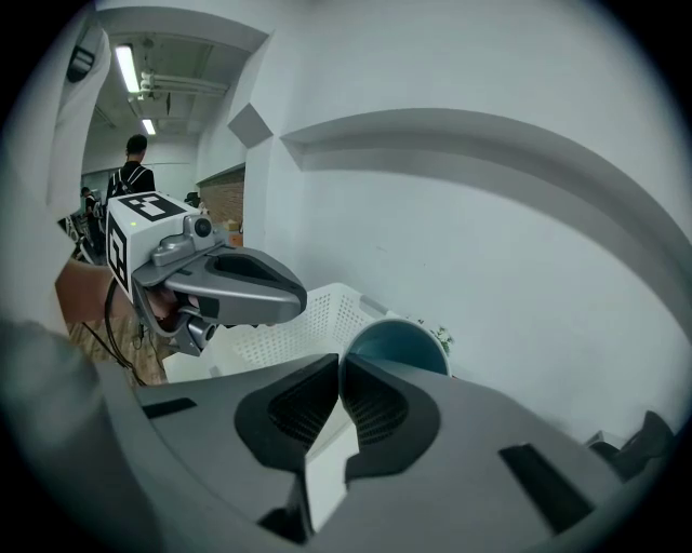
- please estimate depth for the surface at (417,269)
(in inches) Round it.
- 23 in
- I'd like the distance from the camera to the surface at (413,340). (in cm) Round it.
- 12 cm
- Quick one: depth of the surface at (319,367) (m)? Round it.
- 0.09 m
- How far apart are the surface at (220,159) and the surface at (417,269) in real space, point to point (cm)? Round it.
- 265 cm
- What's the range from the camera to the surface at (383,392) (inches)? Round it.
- 3 in
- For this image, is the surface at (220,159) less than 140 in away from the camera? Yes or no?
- yes
